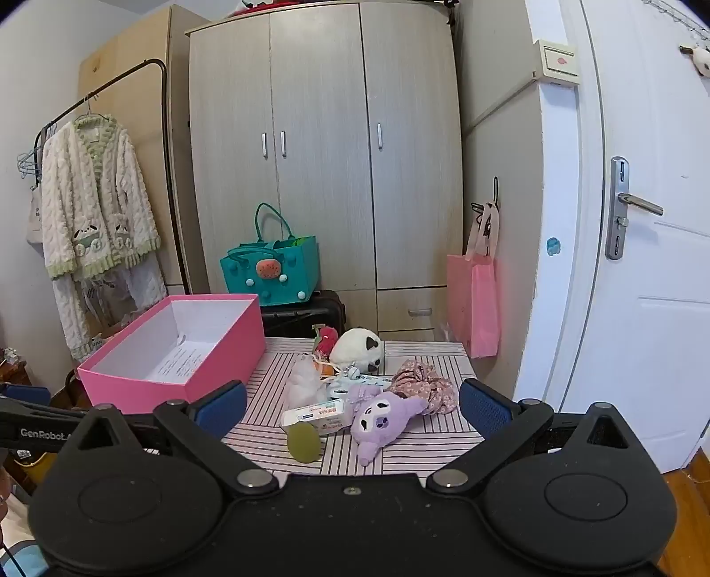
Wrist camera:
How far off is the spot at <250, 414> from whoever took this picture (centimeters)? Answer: 44.3 centimeters
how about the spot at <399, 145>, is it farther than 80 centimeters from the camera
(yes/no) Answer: yes
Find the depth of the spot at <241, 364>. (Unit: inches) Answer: 19.4 inches
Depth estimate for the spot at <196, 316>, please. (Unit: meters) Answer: 0.607 meters
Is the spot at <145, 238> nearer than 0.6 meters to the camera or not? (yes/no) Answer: no
